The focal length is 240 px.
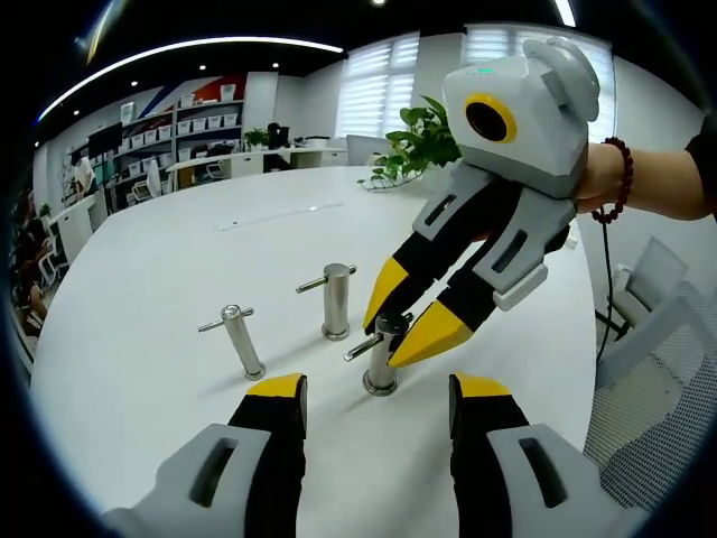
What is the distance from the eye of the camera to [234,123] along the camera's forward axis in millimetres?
3523

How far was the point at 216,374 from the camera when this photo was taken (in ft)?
0.48

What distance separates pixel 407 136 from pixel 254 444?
804 mm

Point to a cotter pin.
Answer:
[359, 349]

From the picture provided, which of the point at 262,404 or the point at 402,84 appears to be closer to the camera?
the point at 262,404

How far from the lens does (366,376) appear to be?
0.545 ft

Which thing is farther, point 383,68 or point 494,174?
point 383,68

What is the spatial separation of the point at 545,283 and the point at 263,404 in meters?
0.43

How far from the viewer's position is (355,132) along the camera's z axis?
3.51 m

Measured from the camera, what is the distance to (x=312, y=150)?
2857mm

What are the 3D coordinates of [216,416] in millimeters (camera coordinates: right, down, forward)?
(-109, 100, 117)

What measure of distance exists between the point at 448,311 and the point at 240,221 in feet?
1.44

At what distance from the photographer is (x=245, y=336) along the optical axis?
13.5 centimetres

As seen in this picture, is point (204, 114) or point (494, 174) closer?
point (494, 174)

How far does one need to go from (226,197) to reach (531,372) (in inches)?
29.82

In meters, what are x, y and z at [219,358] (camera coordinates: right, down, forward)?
(-0.129, 0.071, 0.160)

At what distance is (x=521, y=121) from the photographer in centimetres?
6.7

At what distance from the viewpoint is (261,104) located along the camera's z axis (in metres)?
3.72
